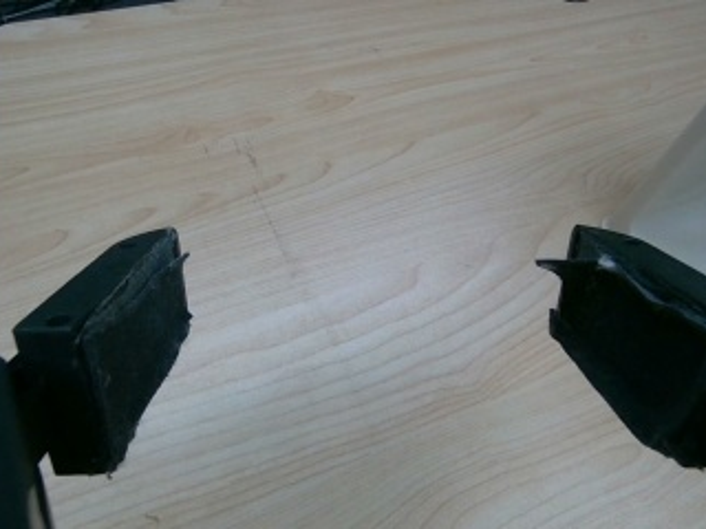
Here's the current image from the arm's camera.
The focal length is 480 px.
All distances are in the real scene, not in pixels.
- distance the spot at pixel (223, 150) to the spot at pixel (95, 428): 280 millimetres.
- depth order the spot at pixel (323, 435) vs the spot at pixel (662, 404) - farther: The spot at pixel (323, 435).
- the spot at pixel (95, 428) depth value: 71 millimetres.
- further back: the spot at pixel (384, 287) or the spot at pixel (208, 455): The spot at pixel (384, 287).
- distance camera to the spot at pixel (437, 261): 288 millimetres.
- 3D dist the spot at pixel (384, 287) to the spot at pixel (437, 261): 39 millimetres.
- distance from camera to the spot at pixel (223, 150): 326 millimetres.
